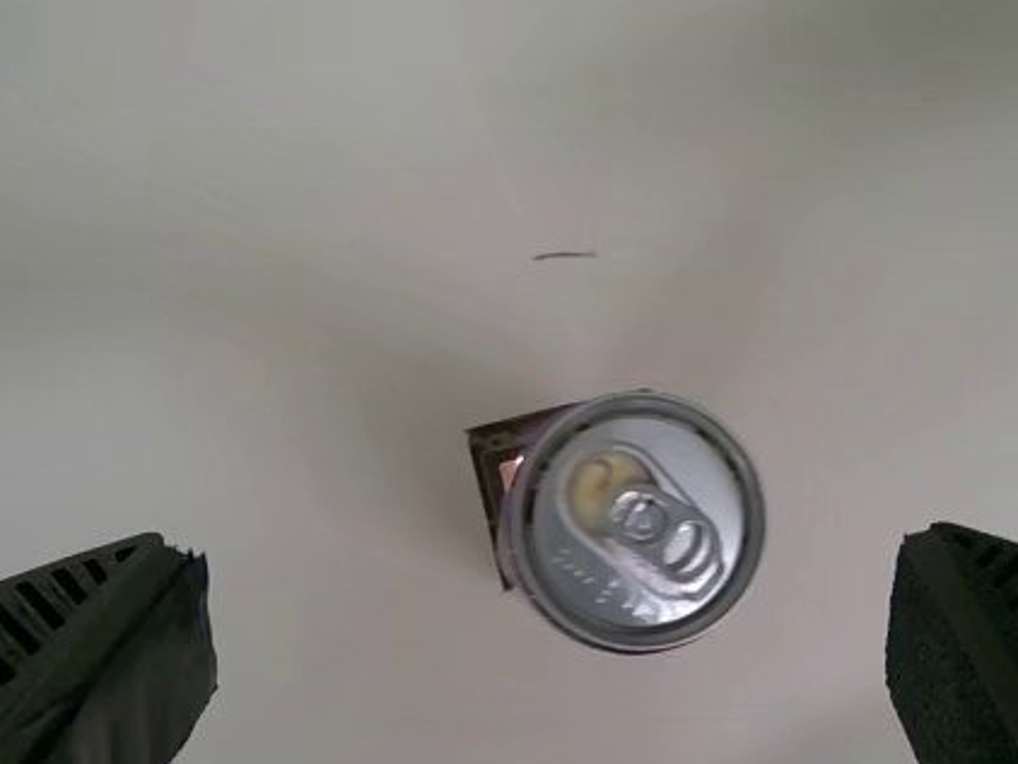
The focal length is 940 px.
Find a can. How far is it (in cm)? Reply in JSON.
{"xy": [630, 514], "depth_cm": 19.8}
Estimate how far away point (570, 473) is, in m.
0.198
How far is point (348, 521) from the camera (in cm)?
33.7
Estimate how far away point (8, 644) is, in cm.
9.1
